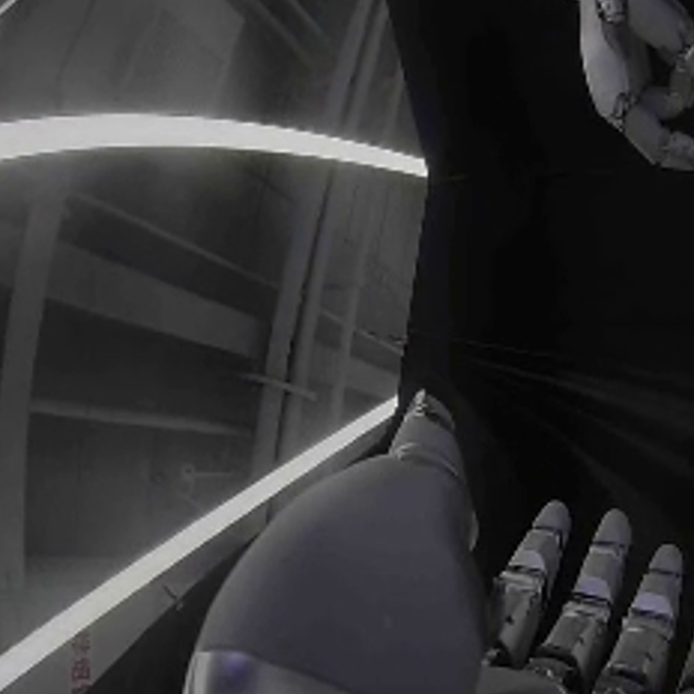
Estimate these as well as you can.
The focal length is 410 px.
The actual distance between pixel (258,231) and pixel (258,261) is close to 0.5 feet.
Comparing pixel (243,28) with pixel (118,130), the object at greater depth is pixel (243,28).
The z-distance from the camera to pixel (363,22) is 8.6 feet.
The actual distance between pixel (118,130) and pixel (279,180) is close to 4.6 feet.
Measured from the camera, pixel (258,231) is 8.1 feet away.
Measured from the camera, pixel (258,261) is 8.1 feet away.
Going straight from pixel (243,28) to pixel (363,22) covers 2.8 feet.
In camera coordinates, pixel (279,180) has a depth of 8.3 feet.
